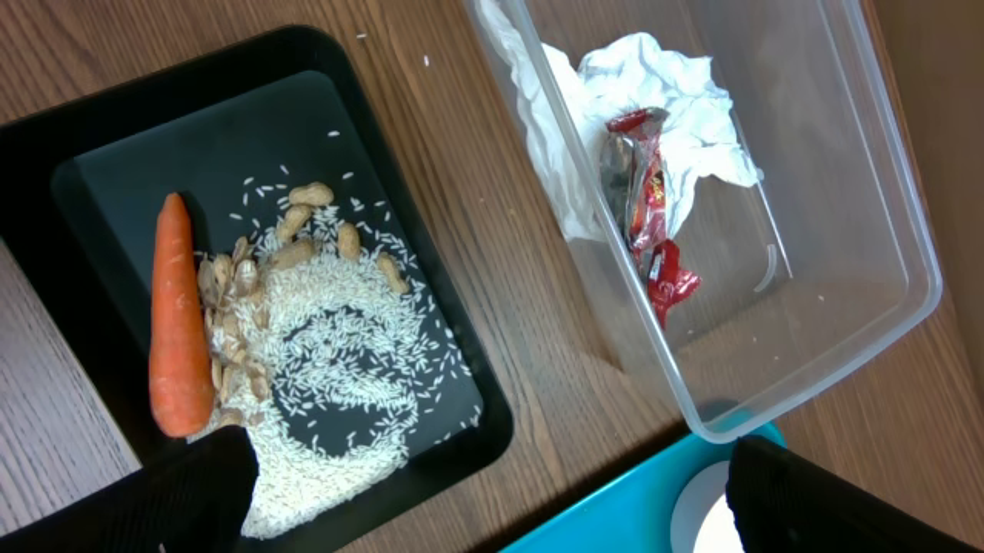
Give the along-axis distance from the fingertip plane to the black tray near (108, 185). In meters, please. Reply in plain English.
For the fingertips to be even with the black tray near (108, 185), the arm must advance 0.203 m.

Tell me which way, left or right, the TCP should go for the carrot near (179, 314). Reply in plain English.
Compared with the jaws, the carrot near (179, 314) is off to the left.

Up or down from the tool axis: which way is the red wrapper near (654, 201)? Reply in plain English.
In the gripper's own frame, pointing straight at the red wrapper near (654, 201) requires the gripper to move down.

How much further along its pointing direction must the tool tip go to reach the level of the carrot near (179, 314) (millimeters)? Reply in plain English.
Moving straight along its axis, the tool tip reaches the level of the carrot near (179, 314) after 164 mm.

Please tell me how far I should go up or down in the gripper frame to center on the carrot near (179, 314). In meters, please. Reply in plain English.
The up/down offset of the carrot near (179, 314) from the tool axis, in the gripper frame, is 0.065 m down.

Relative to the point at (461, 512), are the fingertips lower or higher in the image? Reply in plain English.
In the image, the fingertips appear higher than the point at (461, 512).

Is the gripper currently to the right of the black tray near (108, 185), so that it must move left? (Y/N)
Y.

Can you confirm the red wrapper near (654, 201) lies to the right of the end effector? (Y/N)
Y.

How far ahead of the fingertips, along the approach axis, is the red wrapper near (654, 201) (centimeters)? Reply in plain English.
The forward distance from the fingertips along the gripper's pointing direction to the red wrapper near (654, 201) is 22.4 cm.

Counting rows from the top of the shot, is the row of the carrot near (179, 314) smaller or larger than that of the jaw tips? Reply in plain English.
The row number is smaller for the carrot near (179, 314).

